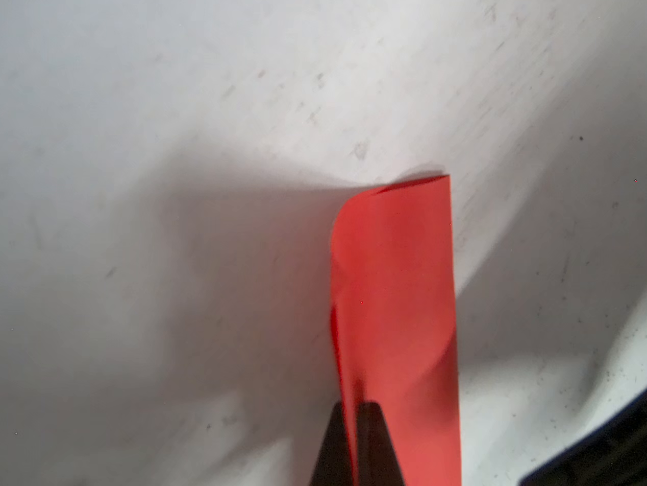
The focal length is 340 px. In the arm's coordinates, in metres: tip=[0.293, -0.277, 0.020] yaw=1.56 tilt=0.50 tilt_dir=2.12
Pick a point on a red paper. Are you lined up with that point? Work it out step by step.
Red paper: at (392, 291)
Going straight down, the gripper lands at: (353, 402)
Gap right in the image ≈ 0.012 m
Gap up in the image ≈ 0.031 m
Image right, in the arm's axes = (cos(yaw), sin(yaw)) = (cos(1.56), sin(1.56)) = (0.011, 1.000)
Image up, in the arm's axes = (-sin(yaw), cos(yaw)) = (-1.000, 0.011)
Move = gap right * image right + gap up * image up = 0.012 * (0.011, 1.000) + 0.031 * (-1.000, 0.011) = (-0.031, 0.012) m
Goal = tip + move = (0.293, -0.277) + (-0.031, 0.012) = (0.262, -0.265) m
Length of the move = sqrt((-0.031)^2 + 0.012^2) = 0.033 m
Lined up (within 0.02 m)? 0.033 >= 0.02, so no
